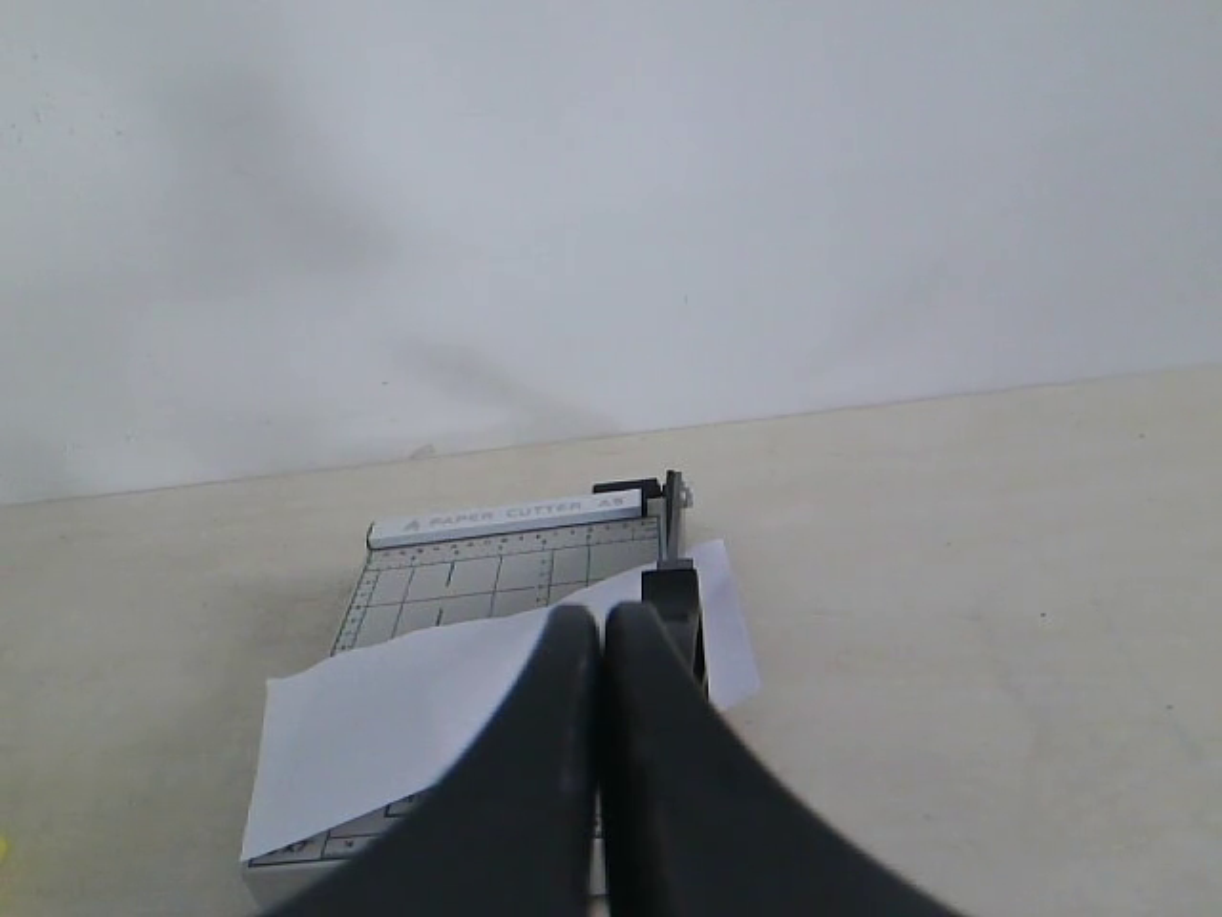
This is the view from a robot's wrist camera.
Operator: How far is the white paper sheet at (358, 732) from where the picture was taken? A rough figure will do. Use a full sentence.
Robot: In camera coordinates, the white paper sheet at (358, 732) has a depth of 43 cm.
